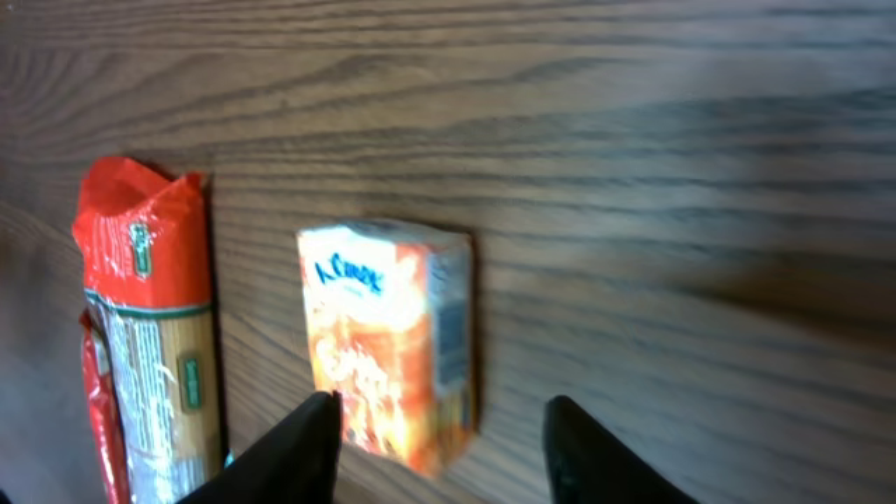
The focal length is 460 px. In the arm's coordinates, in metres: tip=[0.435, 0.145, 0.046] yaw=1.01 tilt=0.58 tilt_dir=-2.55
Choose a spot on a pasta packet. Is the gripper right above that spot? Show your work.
Pasta packet: at (137, 230)
Spot straight below the gripper: (532, 334)
Offset right in the image: about -0.179 m
Offset up in the image: about 0.020 m
Image right, in the arm's axes = (cos(yaw), sin(yaw)) = (cos(1.01), sin(1.01)) = (0.532, 0.847)
Image up, in the arm's axes = (-sin(yaw), cos(yaw)) = (-0.847, 0.532)
Move = offset right * image right + offset up * image up = -0.179 * (0.532, 0.847) + 0.020 * (-0.847, 0.532) = (-0.112, -0.141) m
Target = tip + move = (0.435, 0.145) + (-0.112, -0.141) = (0.323, 0.004) m
Length of the move = sqrt((-0.112)^2 + (-0.141)^2) = 0.180 m
Lined up (within 0.02 m)? 0.180 >= 0.02, so no
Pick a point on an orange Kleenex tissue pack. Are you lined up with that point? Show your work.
Orange Kleenex tissue pack: at (387, 268)
Spot straight below the gripper: (532, 334)
Offset right in the image: about -0.033 m
Offset up in the image: about 0.022 m
Image right, in the arm's axes = (cos(yaw), sin(yaw)) = (cos(1.01), sin(1.01)) = (0.532, 0.847)
Image up, in the arm's axes = (-sin(yaw), cos(yaw)) = (-0.847, 0.532)
Move = offset right * image right + offset up * image up = -0.033 * (0.532, 0.847) + 0.022 * (-0.847, 0.532) = (-0.036, -0.016) m
Target = tip + move = (0.435, 0.145) + (-0.036, -0.016) = (0.399, 0.129) m
Length of the move = sqrt((-0.036)^2 + (-0.016)^2) = 0.039 m
Lined up (within 0.02 m)? 0.039 >= 0.02, so no
